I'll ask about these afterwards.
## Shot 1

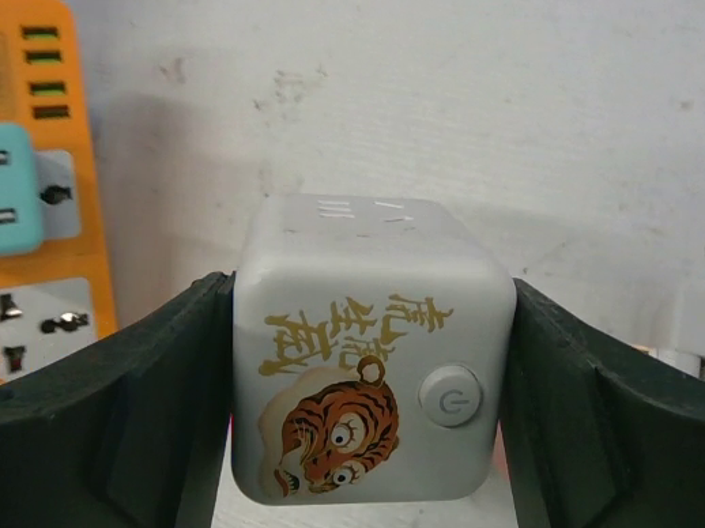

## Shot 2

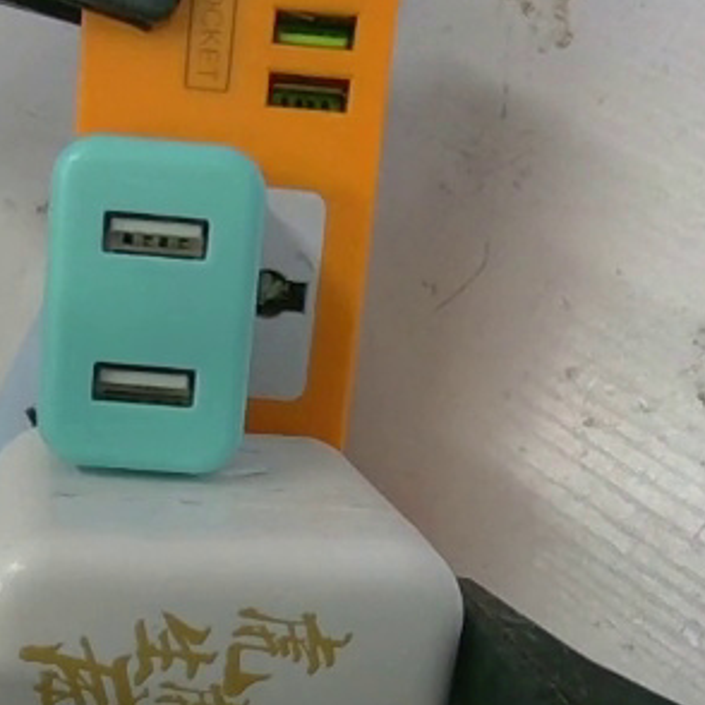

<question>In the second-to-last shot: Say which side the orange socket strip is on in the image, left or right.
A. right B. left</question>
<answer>B.</answer>
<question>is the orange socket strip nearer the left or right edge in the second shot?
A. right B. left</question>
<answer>B.</answer>
